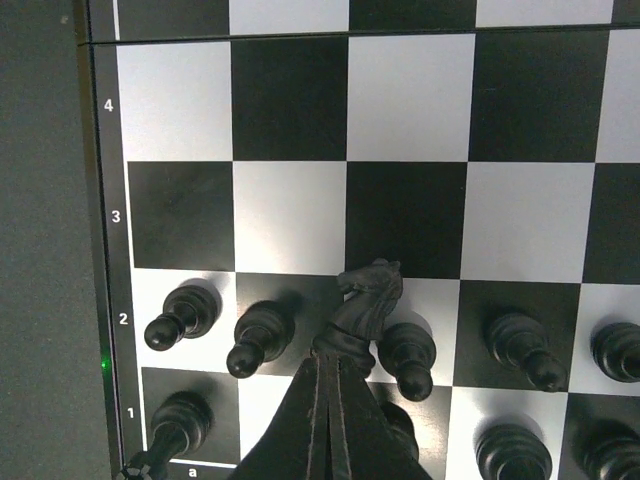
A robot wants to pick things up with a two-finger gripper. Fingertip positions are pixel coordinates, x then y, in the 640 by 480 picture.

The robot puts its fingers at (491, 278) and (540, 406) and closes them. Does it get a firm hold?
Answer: Yes

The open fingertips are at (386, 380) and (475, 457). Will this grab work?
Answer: No

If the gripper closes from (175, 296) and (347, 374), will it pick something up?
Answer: No

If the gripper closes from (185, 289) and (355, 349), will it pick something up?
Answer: No

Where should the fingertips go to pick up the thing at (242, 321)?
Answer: [[241, 385], [279, 282]]

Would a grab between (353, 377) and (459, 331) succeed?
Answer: Yes

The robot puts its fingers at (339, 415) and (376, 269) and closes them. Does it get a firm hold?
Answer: No

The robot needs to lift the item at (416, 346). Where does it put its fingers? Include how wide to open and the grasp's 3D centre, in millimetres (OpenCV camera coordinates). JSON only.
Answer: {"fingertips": [[388, 299], [421, 406]], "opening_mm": 32, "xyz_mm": [24, 30, 106]}

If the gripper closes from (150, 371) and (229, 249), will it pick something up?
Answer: Yes

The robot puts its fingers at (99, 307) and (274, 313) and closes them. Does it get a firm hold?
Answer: No

